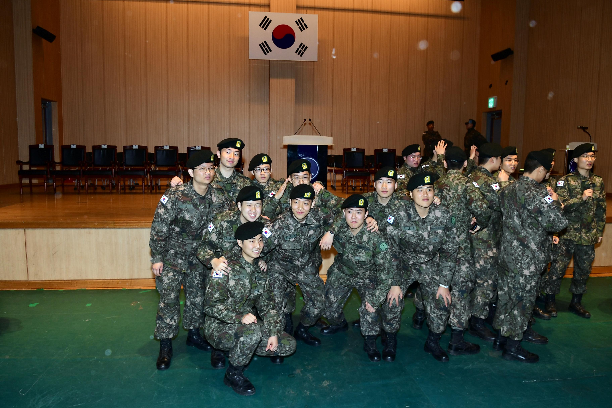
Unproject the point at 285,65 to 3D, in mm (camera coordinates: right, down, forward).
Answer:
(-575, -3960, 12211)

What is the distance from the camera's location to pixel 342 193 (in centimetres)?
923

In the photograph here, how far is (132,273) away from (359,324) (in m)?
2.94

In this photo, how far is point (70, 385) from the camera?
3039 millimetres

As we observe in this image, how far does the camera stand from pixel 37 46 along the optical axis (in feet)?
35.4

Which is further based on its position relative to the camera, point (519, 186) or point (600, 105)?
point (600, 105)

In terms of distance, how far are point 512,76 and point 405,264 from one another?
10.4 metres

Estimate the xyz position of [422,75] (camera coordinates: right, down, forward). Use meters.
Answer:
(3.64, -4.01, 13.30)

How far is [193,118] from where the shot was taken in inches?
494

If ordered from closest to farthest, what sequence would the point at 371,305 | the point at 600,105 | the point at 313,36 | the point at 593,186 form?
the point at 371,305 < the point at 593,186 < the point at 600,105 < the point at 313,36

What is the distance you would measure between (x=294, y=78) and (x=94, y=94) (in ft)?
18.8

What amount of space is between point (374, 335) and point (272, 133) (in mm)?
9137

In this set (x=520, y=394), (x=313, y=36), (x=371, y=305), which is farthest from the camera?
(x=313, y=36)

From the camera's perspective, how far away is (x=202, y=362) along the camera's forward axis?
11.3ft

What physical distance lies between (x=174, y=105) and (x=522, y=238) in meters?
11.1

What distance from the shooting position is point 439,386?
3.06 meters

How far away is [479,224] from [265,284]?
199 cm

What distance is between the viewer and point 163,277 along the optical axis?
3.38 m

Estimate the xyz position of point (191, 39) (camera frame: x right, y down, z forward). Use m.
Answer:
(-3.30, -4.73, 12.27)

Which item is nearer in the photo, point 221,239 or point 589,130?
point 221,239

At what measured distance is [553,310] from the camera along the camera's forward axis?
450 cm

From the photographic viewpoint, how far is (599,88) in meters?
9.21

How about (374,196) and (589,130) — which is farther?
(589,130)
